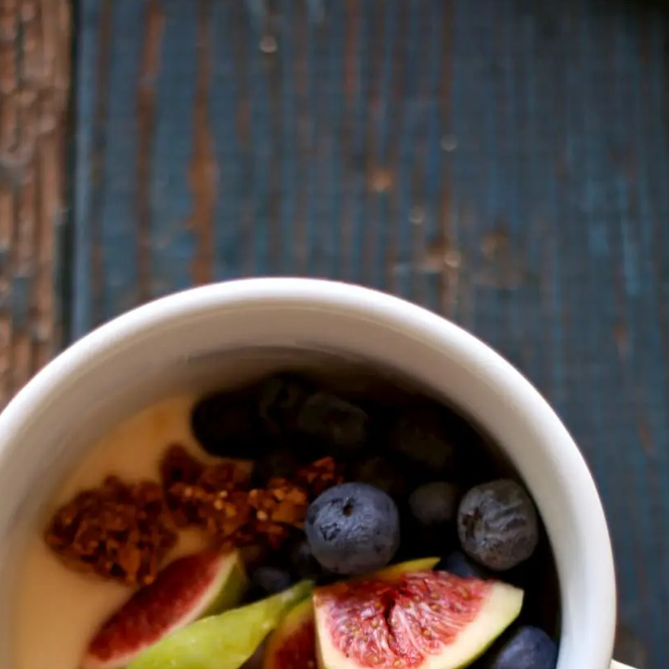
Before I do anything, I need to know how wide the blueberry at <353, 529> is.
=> 1.5 centimeters.
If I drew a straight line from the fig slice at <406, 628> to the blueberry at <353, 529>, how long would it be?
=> 1.8 centimeters.
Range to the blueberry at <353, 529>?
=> 34.3 centimeters.
